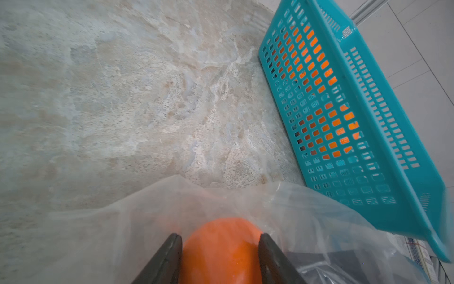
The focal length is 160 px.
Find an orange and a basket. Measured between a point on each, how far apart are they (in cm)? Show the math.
Orange: pixel (220, 257), depth ≈ 7.6 cm
Basket: pixel (364, 161), depth ≈ 16.4 cm
Difference across the image ≈ 15.5 cm
Depth difference = 16.4 − 7.6 = 8.8 cm
Distance = √(difference across the image² + depth difference²) = √(15.5² + 8.8²) = 17.8 cm
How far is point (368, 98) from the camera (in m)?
0.327
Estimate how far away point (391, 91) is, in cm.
30.3
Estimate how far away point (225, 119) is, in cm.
19.3
